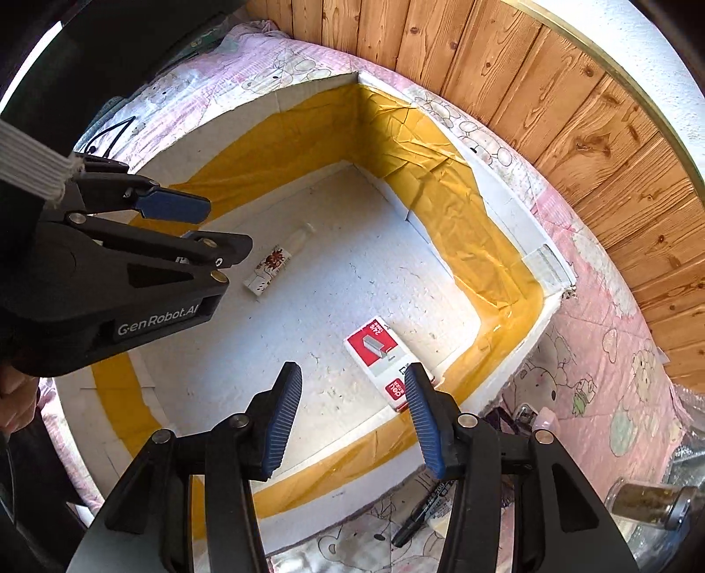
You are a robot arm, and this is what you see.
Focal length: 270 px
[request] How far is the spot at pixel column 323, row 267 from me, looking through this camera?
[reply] 23.8 cm.
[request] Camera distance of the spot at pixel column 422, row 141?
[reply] 16.5 cm.
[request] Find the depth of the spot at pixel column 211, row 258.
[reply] 10.1 cm.
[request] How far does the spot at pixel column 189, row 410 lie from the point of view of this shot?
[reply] 19.8 cm.
